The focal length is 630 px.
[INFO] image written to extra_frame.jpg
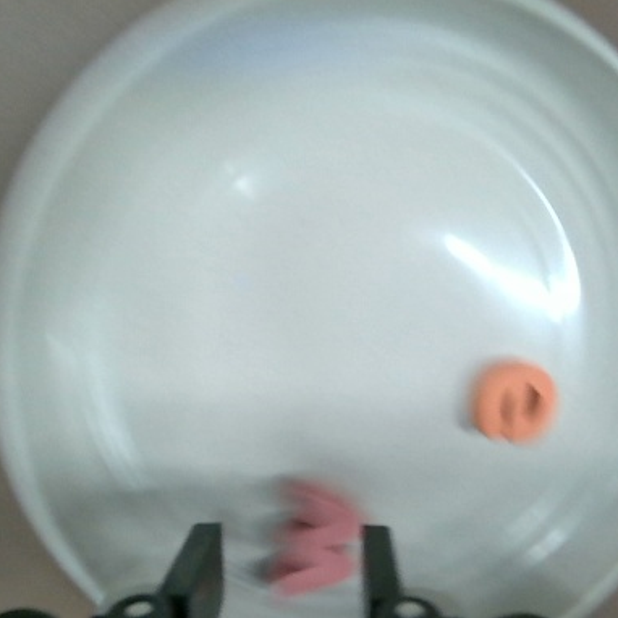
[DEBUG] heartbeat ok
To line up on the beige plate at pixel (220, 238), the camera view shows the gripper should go up.
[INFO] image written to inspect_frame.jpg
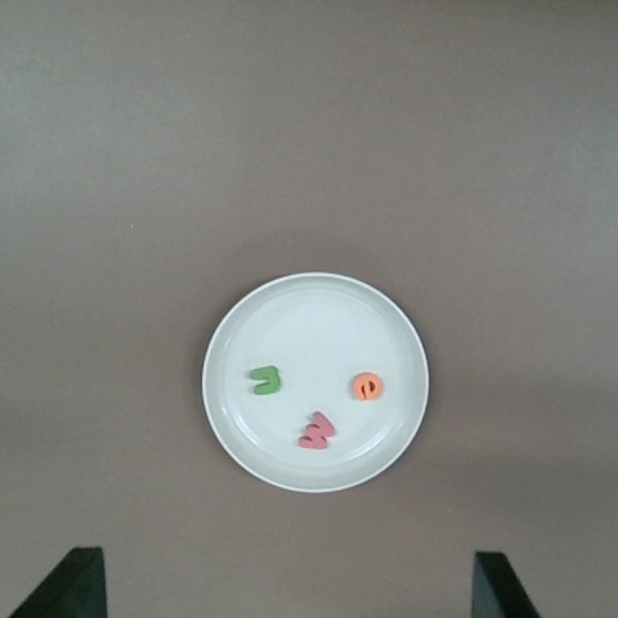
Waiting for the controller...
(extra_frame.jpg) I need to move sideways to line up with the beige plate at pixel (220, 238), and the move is 0.02 meters left.
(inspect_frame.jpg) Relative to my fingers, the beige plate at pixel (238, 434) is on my left.
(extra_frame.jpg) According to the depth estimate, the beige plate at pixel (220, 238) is 0.17 meters from the camera.
